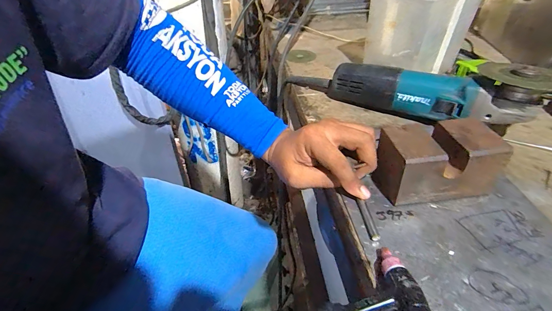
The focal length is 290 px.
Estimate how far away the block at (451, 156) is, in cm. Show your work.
Edges: (376, 167), (512, 154)
Real size ≈ 14.8 cm
Size in pixels = √((512 - 376)² + (167 - 154)²) = 137 px
Distance from the camera = focal length · real size / size in pixels = 290 · 14.8 / 137 = 31.3 cm
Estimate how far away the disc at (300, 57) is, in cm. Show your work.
Edges: (287, 56), (316, 56)
Real size ≈ 6.3 cm
Size in pixels = 316 - 287 = 29 px
Distance from the camera = focal length · real size / size in pixels = 290 · 6.3 / 29 = 63.0 cm
